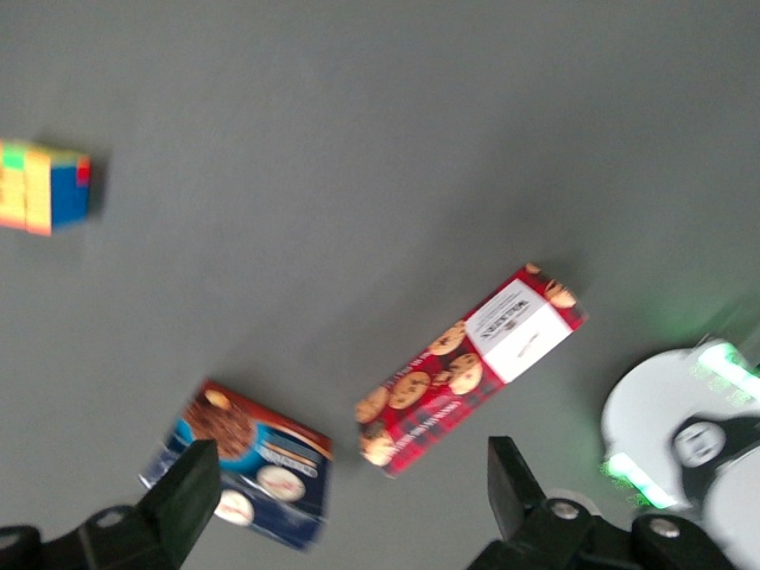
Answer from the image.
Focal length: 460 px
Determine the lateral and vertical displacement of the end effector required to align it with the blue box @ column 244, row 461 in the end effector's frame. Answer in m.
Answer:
0.115 metres left, then 0.146 metres down
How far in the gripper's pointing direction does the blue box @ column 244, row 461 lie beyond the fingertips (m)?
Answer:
0.239 metres
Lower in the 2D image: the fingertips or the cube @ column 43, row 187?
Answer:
the fingertips
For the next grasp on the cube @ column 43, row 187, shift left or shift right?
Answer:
left
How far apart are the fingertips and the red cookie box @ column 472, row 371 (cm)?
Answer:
26.5 centimetres
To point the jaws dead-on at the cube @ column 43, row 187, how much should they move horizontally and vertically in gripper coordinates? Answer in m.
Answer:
0.268 metres left, then 0.101 metres up
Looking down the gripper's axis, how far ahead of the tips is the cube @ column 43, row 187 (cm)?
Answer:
23.7 centimetres
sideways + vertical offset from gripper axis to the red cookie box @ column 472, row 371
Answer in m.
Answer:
0.093 metres right, then 0.060 metres down
